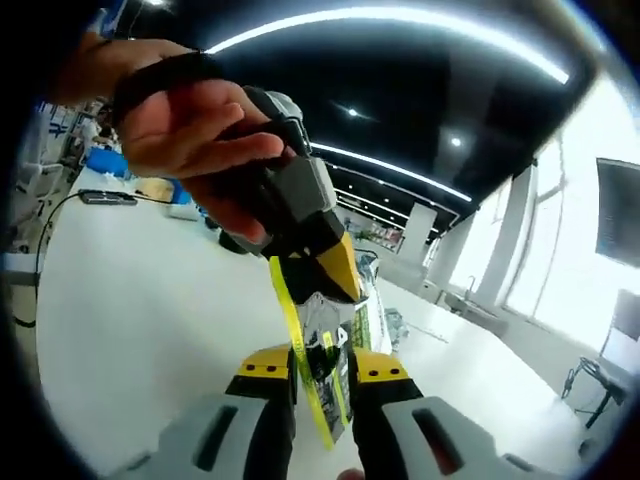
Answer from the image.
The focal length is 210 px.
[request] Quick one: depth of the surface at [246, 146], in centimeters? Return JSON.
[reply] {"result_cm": 9}
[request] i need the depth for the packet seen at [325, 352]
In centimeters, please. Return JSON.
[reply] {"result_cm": 11}
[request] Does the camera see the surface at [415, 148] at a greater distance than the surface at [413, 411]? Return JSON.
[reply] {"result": true}
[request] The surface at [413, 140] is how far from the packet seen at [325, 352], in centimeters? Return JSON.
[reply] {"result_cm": 359}
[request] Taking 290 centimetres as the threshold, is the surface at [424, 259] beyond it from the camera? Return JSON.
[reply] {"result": true}
